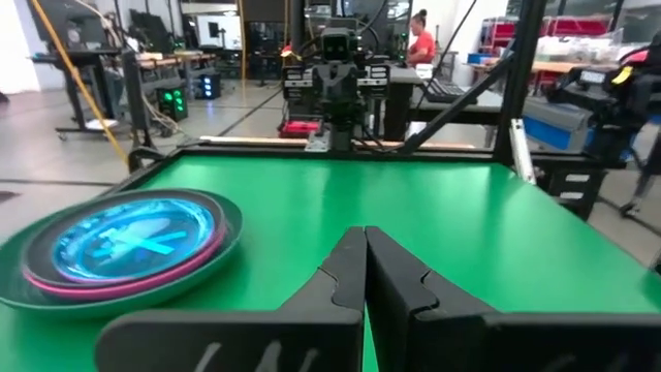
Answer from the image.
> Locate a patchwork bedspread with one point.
No patchwork bedspread in this image
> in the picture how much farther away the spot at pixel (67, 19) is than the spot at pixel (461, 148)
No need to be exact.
Approximately 236 centimetres
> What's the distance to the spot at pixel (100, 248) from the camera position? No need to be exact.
Approximately 36 centimetres
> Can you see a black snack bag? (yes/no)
No
